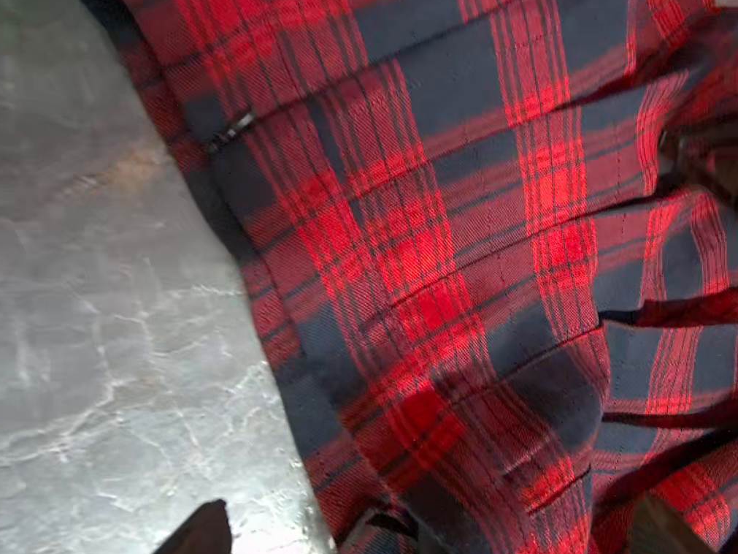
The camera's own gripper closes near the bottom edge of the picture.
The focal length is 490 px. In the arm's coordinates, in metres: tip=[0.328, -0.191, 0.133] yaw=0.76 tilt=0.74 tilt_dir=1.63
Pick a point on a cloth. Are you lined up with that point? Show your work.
Cloth: at (408, 12)
Spot straight below the gripper: (271, 401)
Offset right in the image ≈ 0.044 m
Offset up in the image ≈ 0.148 m
Image right, in the arm's axes = (cos(yaw), sin(yaw)) = (cos(0.76), sin(0.76)) = (0.725, 0.689)
Image up, in the arm's axes = (-sin(yaw), cos(yaw)) = (-0.689, 0.725)
Move = offset right * image right + offset up * image up = 0.044 * (0.725, 0.689) + 0.148 * (-0.689, 0.725) = (-0.070, 0.138) m
New position = tip + move = (0.328, -0.191) + (-0.070, 0.138) = (0.258, -0.053) m
Length of the move = sqrt((-0.070)^2 + 0.138^2) = 0.155 m
Lined up (within 0.02 m)? 0.155 >= 0.02, so no
